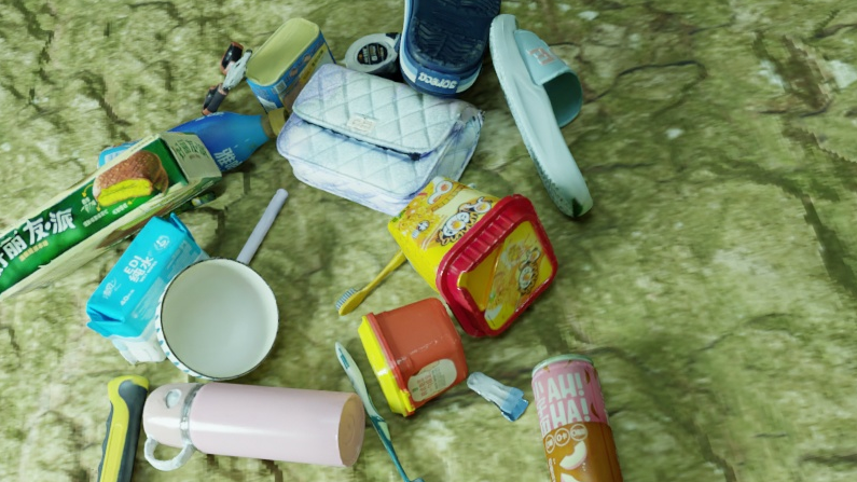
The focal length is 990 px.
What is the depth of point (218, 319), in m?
0.92
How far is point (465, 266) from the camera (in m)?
0.86
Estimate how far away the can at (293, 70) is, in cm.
110.8
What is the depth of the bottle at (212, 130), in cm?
109.4
